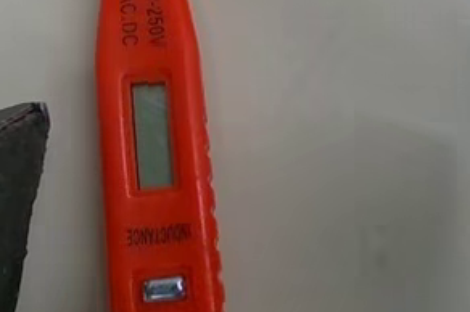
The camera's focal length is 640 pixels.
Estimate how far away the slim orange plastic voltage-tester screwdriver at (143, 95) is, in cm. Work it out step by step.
Actual size ~ 1.7 cm
Edge pixels: (99, 100), (201, 90)
Size in the image = sqrt((201 - 99)**2 + (100 - 90)**2) = 102 px
Distance = focal length * actual size / size in the image = 640 * 1.7 / 102 = 10.7 cm
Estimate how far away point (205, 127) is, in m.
0.105
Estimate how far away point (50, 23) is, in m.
0.109
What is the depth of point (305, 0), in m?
0.113
